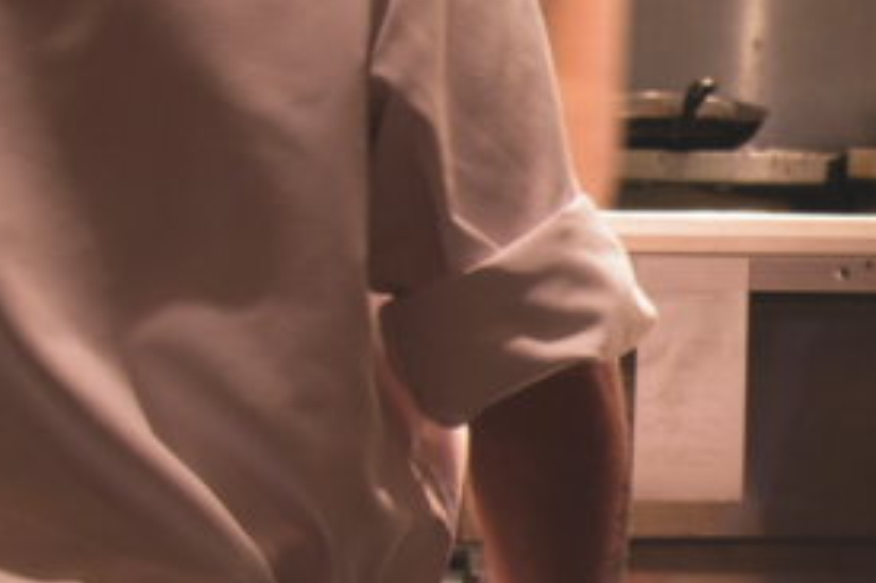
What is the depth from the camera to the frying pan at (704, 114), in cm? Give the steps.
Edges: (625, 114), (767, 114)
Actual span across the line of sight ≈ 25.4 cm
Apparent span = 767 - 625 = 142 px
Focal length ≈ 1900 px
Depth = focal length * actual span / apparent span = 1900 * 25.4 / 142 = 339.9 cm
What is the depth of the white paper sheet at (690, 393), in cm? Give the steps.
Edges: (690, 256), (690, 501)
Actual span across the line of sight ≈ 25.0 cm
Apparent span = 501 - 256 = 245 px
Depth = focal length * actual span / apparent span = 1900 * 25.0 / 245 = 193.9 cm
